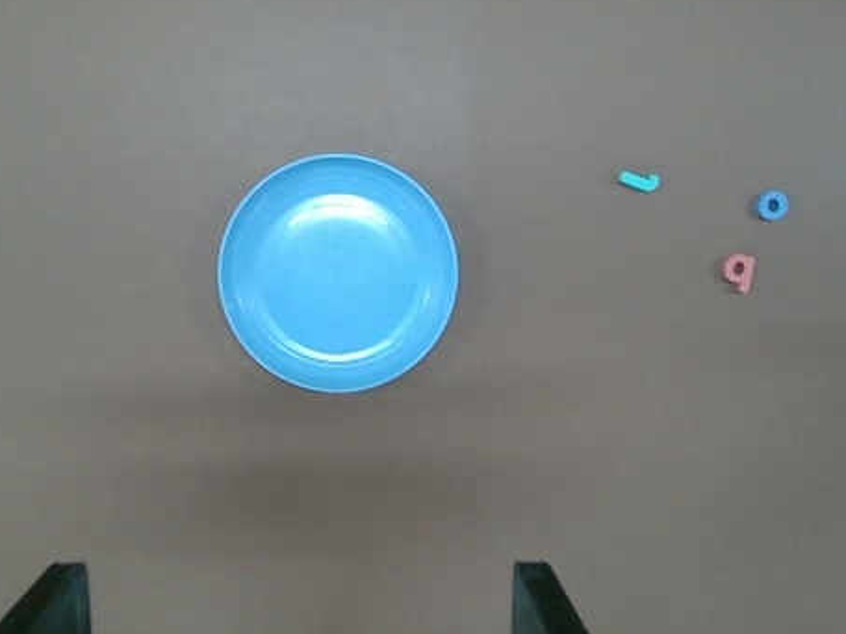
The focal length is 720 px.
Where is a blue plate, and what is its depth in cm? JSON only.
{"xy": [338, 275], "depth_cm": 61.2}
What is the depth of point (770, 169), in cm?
61.7
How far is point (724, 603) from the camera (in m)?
0.667
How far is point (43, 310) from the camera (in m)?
0.615
